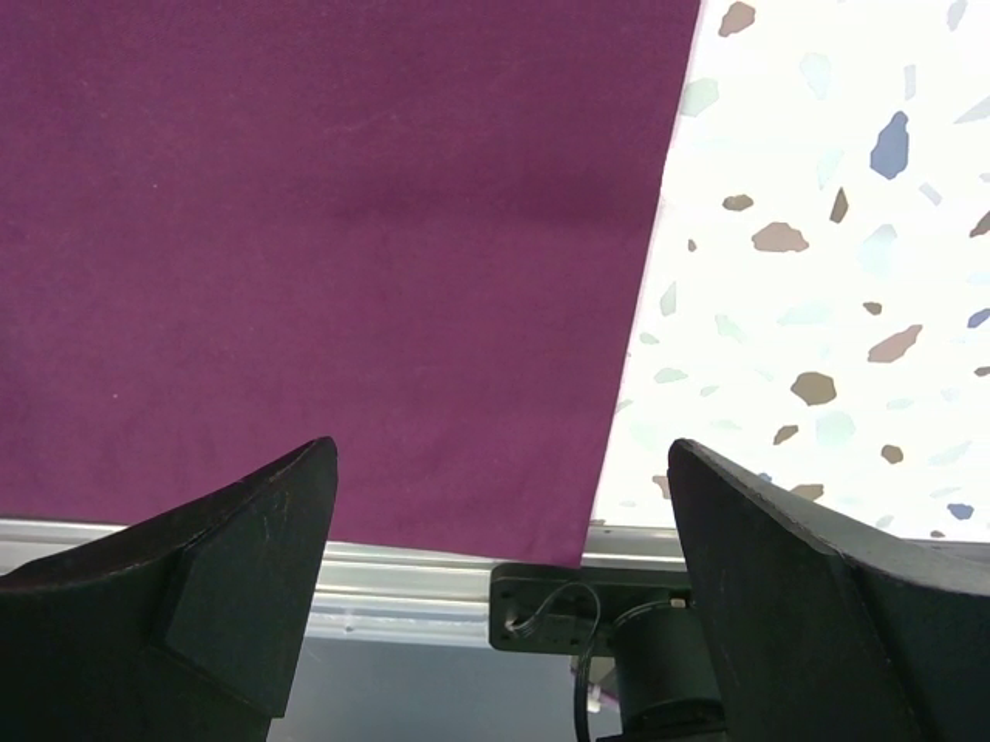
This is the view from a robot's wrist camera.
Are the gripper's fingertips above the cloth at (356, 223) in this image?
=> No.
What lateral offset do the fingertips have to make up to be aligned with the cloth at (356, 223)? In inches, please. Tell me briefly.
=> About 2.1 inches left, I think.
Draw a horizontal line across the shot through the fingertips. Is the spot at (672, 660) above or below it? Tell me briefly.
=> The spot at (672, 660) appears below the fingertips in the shot.
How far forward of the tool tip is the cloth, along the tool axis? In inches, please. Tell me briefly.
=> Estimated 4.1 inches.
